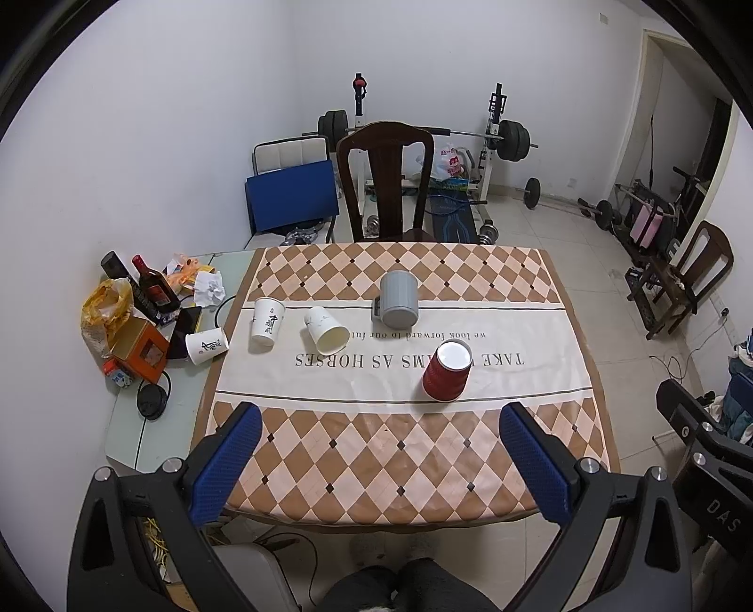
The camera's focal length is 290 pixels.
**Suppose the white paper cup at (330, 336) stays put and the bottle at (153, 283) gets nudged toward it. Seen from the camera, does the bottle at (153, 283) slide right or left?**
right

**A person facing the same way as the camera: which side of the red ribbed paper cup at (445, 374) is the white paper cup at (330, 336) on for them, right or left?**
left

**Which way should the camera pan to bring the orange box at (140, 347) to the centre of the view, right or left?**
left

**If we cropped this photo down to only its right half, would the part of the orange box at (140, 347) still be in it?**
no

